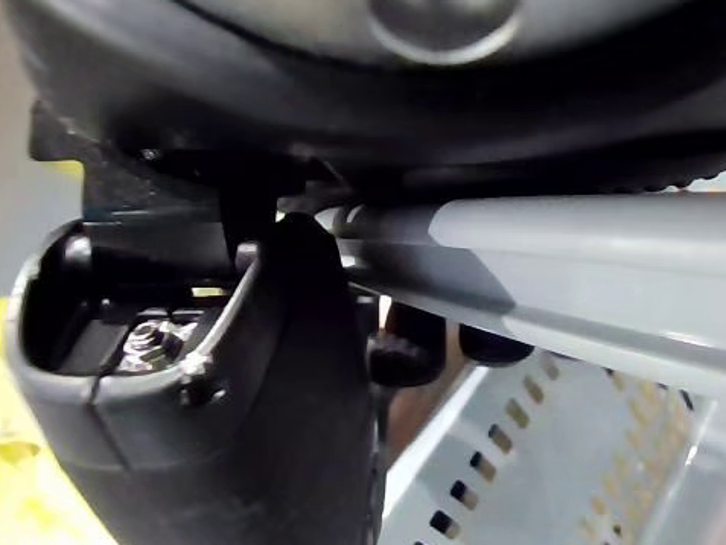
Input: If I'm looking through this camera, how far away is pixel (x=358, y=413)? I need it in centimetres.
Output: 8.6 cm
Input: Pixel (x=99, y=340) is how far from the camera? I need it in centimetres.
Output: 7.0 cm
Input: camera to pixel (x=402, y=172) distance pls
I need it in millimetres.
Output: 65 mm
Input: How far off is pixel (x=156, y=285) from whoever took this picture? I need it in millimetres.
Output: 74 mm
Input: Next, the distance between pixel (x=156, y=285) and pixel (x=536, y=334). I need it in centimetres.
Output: 5.9 cm
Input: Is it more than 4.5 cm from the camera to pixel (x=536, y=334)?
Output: Yes
